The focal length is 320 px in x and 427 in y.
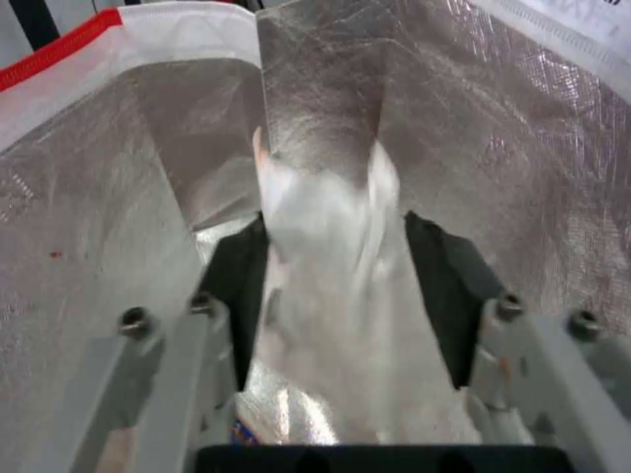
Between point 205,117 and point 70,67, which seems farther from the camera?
point 205,117

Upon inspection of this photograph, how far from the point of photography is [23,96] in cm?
18.0

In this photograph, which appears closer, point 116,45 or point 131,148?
point 116,45

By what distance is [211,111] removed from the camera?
283 mm

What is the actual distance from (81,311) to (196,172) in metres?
0.133

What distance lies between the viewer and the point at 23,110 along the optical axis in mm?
183

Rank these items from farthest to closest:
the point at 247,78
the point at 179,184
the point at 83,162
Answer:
the point at 179,184
the point at 247,78
the point at 83,162

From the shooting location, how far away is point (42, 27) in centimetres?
63.8

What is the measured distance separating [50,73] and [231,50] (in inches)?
4.59

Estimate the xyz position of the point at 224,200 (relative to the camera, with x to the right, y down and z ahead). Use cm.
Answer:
(-10.2, -3.1, 34.8)

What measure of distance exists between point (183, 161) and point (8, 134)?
13.1cm

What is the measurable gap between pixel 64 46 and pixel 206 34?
0.088 metres

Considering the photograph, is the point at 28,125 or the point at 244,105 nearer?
the point at 28,125

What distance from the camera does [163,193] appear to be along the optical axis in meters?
0.303

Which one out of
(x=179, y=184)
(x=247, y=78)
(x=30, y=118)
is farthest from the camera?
(x=179, y=184)

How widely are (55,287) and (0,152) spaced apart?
0.263ft

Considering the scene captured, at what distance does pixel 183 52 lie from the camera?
9.37 inches

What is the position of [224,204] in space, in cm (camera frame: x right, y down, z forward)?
(-10.3, -2.8, 35.0)

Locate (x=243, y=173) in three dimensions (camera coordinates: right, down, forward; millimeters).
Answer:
(-79, -52, 338)

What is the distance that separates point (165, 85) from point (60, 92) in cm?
6.8

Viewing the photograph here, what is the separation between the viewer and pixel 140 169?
0.269 m

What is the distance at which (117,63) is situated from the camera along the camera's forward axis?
216 millimetres

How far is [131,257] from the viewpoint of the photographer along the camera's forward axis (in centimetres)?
29.0
